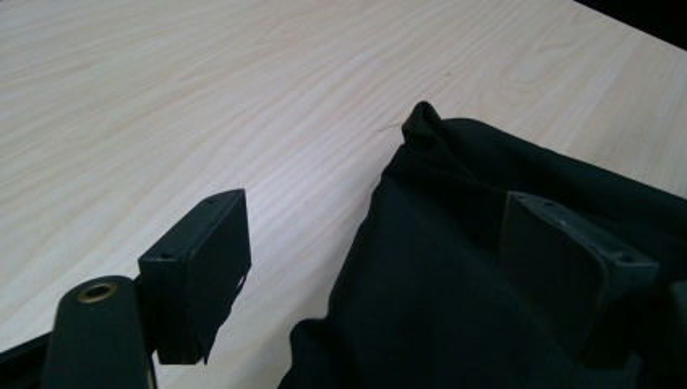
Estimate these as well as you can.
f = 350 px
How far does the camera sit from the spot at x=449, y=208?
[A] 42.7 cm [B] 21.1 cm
B

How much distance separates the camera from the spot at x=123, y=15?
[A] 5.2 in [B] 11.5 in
B

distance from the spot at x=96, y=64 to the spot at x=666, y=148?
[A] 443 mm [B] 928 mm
A

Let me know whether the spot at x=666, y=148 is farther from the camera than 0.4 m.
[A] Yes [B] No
B

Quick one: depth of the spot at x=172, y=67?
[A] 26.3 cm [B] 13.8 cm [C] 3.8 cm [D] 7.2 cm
A

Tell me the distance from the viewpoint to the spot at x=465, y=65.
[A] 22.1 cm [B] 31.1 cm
B

